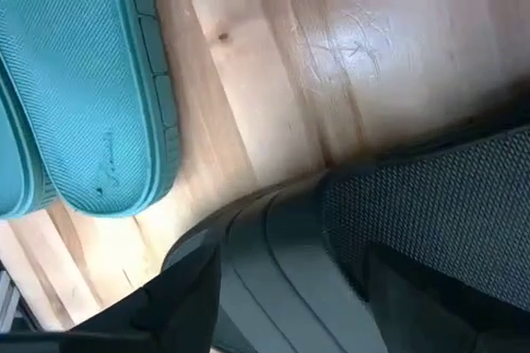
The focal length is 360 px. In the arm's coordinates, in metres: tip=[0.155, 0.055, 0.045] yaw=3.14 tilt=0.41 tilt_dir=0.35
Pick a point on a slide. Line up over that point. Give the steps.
Slide: at (291, 262)
Where the gripper would land: (305, 247)
Error right in the image ≈ -0.005 m
Error up in the image ≈ -0.008 m
Image right, in the arm's axes = (cos(yaw), sin(yaw)) = (cos(3.14), sin(3.14)) = (-1.000, 0.002)
Image up, in the arm's axes = (-sin(yaw), cos(yaw)) = (-0.002, -1.000)
Move = error right × image right + error up × image up = -0.005 × (-1.000, 0.002) + (-0.008) × (-0.002, -1.000) = (0.005, 0.008) m
Goal = tip + move = (0.155, 0.055) + (0.005, 0.008) = (0.160, 0.063) m
Length of the move = √(0.005² + 0.008²) = 0.009 m
Lined up already (within 0.02 m)? 0.009 < 0.02, so yes
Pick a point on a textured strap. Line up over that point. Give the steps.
Textured strap: at (487, 208)
Where the gripper would land: (305, 247)
Error right in the image ≈ 0.049 m
Error up in the image ≈ 0.015 m
Image right, in the arm's axes = (cos(yaw), sin(yaw)) = (cos(3.14), sin(3.14)) = (-1.000, 0.002)
Image up, in the arm's axes = (-sin(yaw), cos(yaw)) = (-0.002, -1.000)
Move = error right × image right + error up × image up = 0.049 × (-1.000, 0.002) + 0.015 × (-0.002, -1.000) = (-0.049, -0.015) m
Goal = tip + move = (0.155, 0.055) + (-0.049, -0.015) = (0.106, 0.040) m
Length of the move = √((-0.049)² + (-0.015)²) = 0.051 m
Lined up already (within 0.02 m)? 0.051 ≥ 0.02, so no
